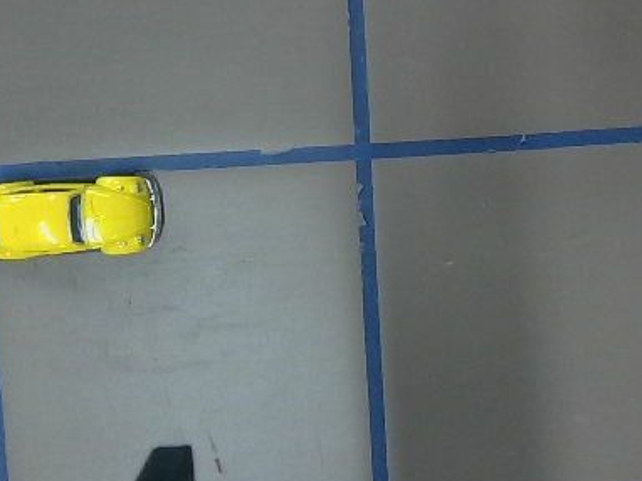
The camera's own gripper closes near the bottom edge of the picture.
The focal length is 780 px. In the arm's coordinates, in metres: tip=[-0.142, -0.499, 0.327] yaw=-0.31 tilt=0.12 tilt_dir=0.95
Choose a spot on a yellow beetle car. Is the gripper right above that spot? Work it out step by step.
Yellow beetle car: pixel (113, 216)
Where the gripper would land: (371, 276)
Error right in the image ≈ -0.153 m
Error up in the image ≈ 0.044 m
Image right, in the arm's axes = (cos(yaw), sin(yaw)) = (cos(-0.31), sin(-0.31)) = (0.952, -0.305)
Image up, in the arm's axes = (-sin(yaw), cos(yaw)) = (0.305, 0.952)
Move = error right × image right + error up × image up = -0.153 × (0.952, -0.305) + 0.044 × (0.305, 0.952) = (-0.132, 0.089) m
New position = tip + move = (-0.142, -0.499) + (-0.132, 0.089) = (-0.274, -0.410) m
Length of the move = √((-0.132)² + 0.089²) = 0.159 m
Lined up (within 0.02 m)? 0.159 ≥ 0.02, so no
